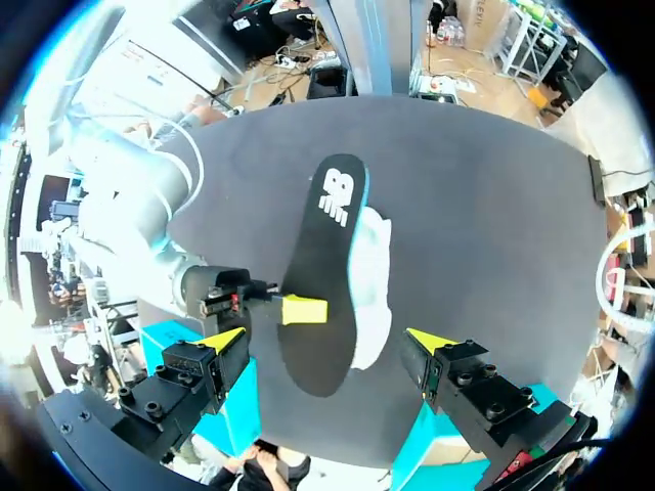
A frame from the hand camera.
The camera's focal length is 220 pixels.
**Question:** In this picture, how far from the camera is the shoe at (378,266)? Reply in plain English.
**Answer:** The distance from the camera to the shoe at (378,266) is 0.308 m.

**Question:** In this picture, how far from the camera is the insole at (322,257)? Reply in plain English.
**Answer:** The distance from the camera to the insole at (322,257) is 0.206 m.

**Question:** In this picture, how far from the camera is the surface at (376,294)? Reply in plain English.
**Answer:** The distance from the camera to the surface at (376,294) is 0.308 m.

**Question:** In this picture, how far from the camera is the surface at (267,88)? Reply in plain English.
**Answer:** The distance from the camera to the surface at (267,88) is 1.362 m.

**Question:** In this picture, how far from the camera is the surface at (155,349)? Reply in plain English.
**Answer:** The distance from the camera to the surface at (155,349) is 0.484 m.

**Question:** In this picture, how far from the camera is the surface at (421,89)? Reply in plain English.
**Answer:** The distance from the camera to the surface at (421,89) is 0.740 m.

